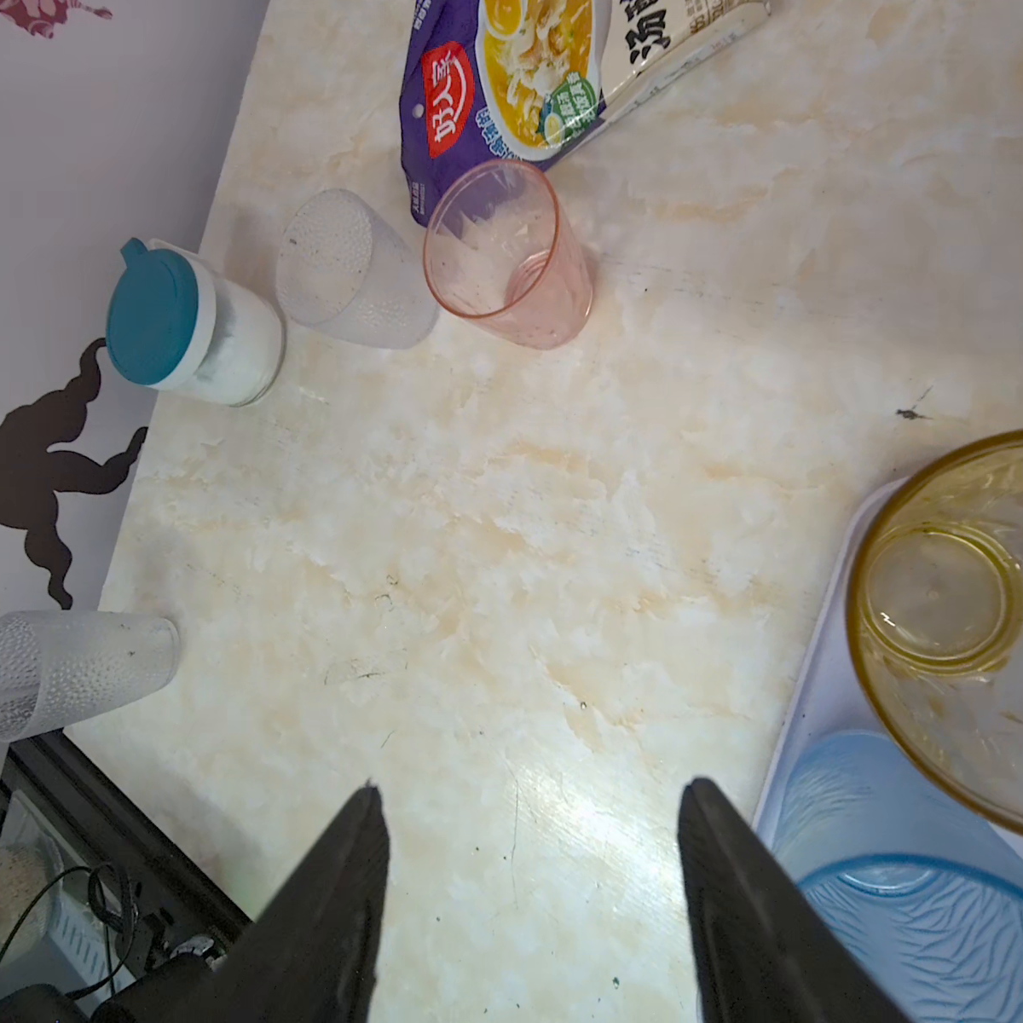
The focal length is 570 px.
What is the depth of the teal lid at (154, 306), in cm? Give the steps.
Real span ≈ 8.2 cm
Edges: (138, 382), (166, 250)
Apparent span = √((166 - 138)² + (382 - 250)²) = 135 px
Depth = focal length × real span / apparent span = 570 × 8.2 / 135 = 34.6 cm
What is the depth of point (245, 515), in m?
0.432
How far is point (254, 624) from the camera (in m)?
0.417
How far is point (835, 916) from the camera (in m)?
0.228
